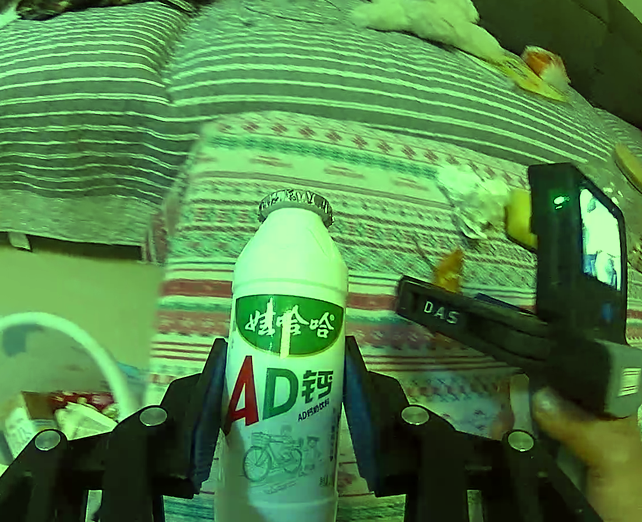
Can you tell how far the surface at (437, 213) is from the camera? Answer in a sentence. It's roughly 34.3 cm from the lens.
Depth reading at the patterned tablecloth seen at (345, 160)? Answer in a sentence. I'd estimate 34.9 cm.
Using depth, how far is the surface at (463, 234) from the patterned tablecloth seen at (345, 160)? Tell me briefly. About 13.8 cm, straight-line.
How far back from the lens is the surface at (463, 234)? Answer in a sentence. It's 33.4 cm away.
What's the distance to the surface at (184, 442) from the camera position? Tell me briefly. Roughly 7.1 cm from the viewpoint.
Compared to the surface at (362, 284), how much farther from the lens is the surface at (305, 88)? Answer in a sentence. I'd say 10.6 cm.
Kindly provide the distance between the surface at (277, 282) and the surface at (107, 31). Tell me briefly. ~47.8 cm
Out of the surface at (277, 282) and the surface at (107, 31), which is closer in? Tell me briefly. Going with the surface at (277, 282).
